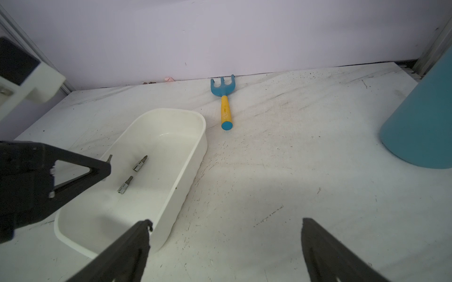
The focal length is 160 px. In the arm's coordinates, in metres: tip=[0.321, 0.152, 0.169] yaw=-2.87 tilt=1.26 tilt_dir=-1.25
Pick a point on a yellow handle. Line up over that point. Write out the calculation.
Yellow handle: at (226, 119)
Where the gripper would land: (244, 270)
Error right in the image ≈ -0.014 m
Error up in the image ≈ 0.247 m
Image right, in the arm's axes = (cos(yaw), sin(yaw)) = (cos(-2.87), sin(-2.87)) = (-0.963, -0.268)
Image up, in the arm's axes = (-sin(yaw), cos(yaw)) = (0.268, -0.963)
Move = error right · image right + error up · image up = -0.014 · (-0.963, -0.268) + 0.247 · (0.268, -0.963) = (0.080, -0.234) m
New position = tip + move = (0.321, 0.152) + (0.080, -0.234) = (0.401, -0.082) m
Length of the move = √(0.080² + (-0.234)²) = 0.247 m
Lined up already (within 0.02 m)? 0.247 ≥ 0.02, so no
